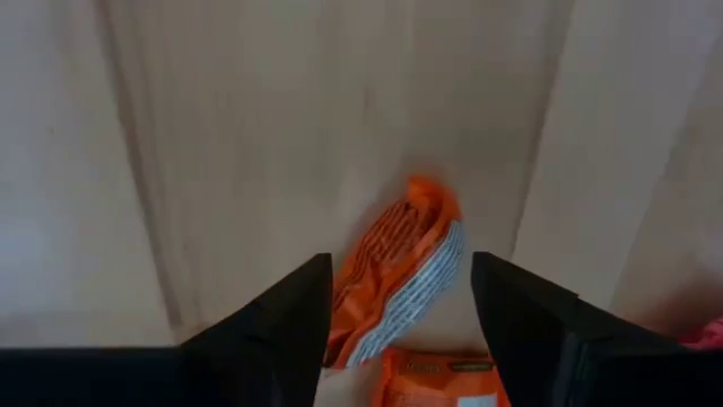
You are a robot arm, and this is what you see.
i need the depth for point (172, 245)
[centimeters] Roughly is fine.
13 cm, roughly.
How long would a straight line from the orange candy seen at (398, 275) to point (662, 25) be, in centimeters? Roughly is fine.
About 11 cm, straight-line.
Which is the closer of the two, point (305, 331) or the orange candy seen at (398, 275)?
Closer: point (305, 331)
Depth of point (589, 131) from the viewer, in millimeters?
120 mm or so.
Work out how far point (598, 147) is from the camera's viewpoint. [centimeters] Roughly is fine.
Somewhere near 12 cm.
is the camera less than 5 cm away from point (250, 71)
No
